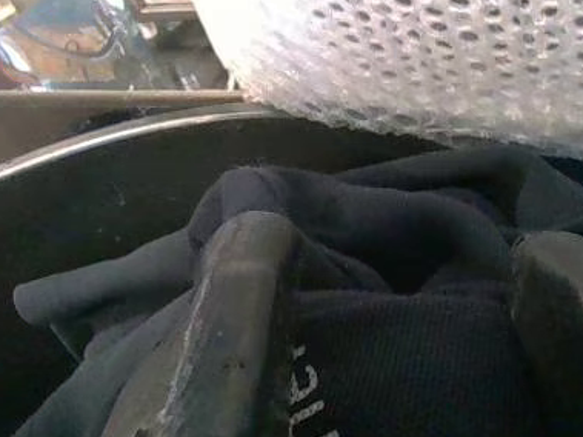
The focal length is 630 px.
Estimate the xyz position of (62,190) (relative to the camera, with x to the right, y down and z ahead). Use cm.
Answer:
(-8.3, -1.1, 23.8)

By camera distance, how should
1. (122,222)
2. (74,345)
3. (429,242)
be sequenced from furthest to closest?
(122,222), (74,345), (429,242)

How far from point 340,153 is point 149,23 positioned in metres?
0.281

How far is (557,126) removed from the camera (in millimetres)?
167

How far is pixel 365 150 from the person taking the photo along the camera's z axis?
211 mm

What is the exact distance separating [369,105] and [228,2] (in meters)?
0.054

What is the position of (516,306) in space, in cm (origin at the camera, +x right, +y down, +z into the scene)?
(3.3, 1.3, 9.1)

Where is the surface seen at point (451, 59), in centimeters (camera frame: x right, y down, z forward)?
(4.3, -4.3, 16.4)

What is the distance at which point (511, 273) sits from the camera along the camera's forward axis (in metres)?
0.091

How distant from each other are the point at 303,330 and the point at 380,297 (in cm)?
1.3

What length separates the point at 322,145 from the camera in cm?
22.0

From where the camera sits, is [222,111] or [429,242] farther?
[222,111]

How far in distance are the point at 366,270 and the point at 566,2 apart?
0.076m

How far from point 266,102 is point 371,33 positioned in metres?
0.066

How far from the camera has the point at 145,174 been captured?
0.240 m

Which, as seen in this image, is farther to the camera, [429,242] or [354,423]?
[429,242]

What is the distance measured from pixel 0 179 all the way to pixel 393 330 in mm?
180

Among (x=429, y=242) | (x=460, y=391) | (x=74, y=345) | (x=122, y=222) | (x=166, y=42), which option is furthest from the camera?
(x=166, y=42)

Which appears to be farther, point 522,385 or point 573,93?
point 573,93

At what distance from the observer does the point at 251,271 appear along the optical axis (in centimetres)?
7.6

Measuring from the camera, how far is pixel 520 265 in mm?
87

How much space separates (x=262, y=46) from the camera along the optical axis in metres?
0.200

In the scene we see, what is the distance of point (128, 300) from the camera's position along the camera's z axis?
7.81 inches
